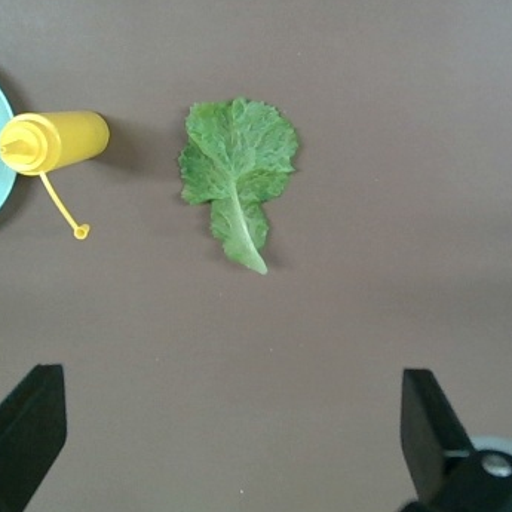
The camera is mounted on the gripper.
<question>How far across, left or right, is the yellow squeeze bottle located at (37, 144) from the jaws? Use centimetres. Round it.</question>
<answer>16 cm left</answer>
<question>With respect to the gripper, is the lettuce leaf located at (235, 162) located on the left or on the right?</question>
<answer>left</answer>
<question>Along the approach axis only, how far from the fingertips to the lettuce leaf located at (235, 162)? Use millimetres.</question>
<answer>approximately 400 mm</answer>
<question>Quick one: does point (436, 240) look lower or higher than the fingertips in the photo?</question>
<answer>higher</answer>
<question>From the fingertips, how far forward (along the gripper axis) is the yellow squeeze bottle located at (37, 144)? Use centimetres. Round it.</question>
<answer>approximately 27 cm</answer>
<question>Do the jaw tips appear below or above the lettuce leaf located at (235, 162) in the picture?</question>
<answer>below</answer>
